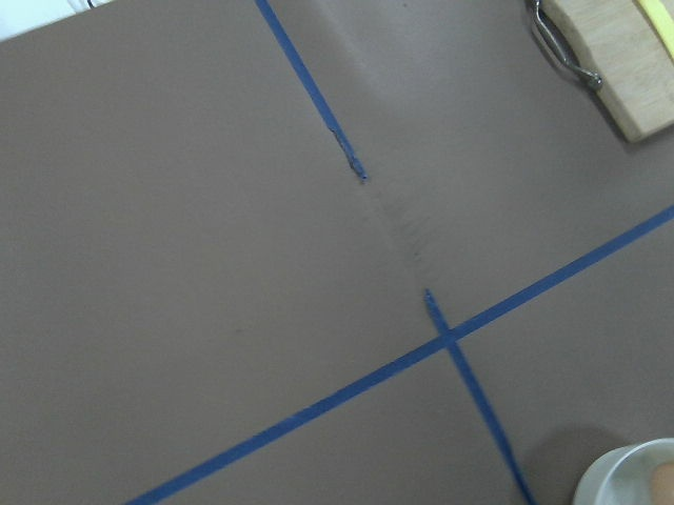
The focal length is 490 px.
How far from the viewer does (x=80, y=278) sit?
370 mm

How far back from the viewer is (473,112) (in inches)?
17.25

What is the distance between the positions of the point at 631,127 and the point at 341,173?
265 millimetres

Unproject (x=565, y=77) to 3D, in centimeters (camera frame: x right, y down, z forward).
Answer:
(21.2, -16.6, 45.6)

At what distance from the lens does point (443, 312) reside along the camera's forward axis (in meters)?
0.39

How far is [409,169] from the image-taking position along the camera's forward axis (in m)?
0.42

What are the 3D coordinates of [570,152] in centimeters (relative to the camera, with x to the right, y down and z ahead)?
(20.8, -9.3, 43.7)

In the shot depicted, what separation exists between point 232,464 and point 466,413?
176 mm

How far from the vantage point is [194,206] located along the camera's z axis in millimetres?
392

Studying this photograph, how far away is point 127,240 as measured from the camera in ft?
1.25

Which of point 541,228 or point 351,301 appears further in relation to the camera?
point 541,228

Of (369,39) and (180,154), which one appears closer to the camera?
(180,154)

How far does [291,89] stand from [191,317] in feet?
0.69

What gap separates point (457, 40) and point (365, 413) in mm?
344

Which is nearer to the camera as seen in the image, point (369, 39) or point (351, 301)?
point (351, 301)

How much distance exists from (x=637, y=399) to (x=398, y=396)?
0.19m

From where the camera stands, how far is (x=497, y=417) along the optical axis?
1.224 ft

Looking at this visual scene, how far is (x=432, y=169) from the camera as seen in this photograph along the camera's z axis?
16.54 inches

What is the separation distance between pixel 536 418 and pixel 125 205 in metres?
0.36

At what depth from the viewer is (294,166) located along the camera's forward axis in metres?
0.41

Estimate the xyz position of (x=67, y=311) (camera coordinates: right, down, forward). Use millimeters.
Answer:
(-200, 42, 363)
